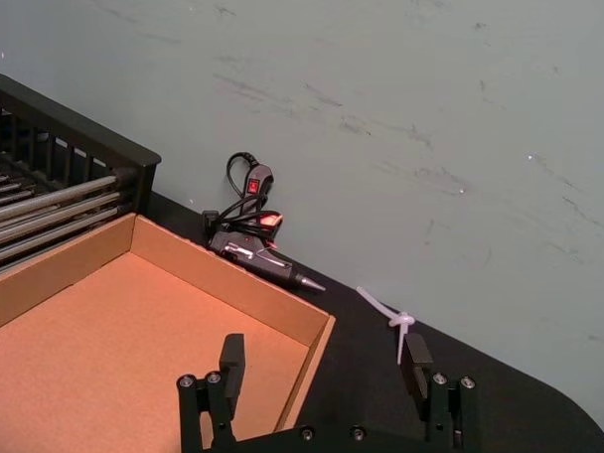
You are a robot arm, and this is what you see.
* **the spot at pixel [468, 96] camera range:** 32.8 centimeters
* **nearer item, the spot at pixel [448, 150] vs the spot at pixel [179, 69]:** the spot at pixel [448, 150]
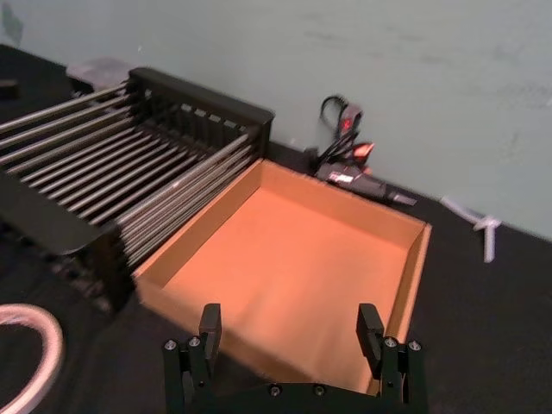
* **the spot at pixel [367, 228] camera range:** 37.3 centimeters
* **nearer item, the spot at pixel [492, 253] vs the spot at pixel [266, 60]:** the spot at pixel [492, 253]
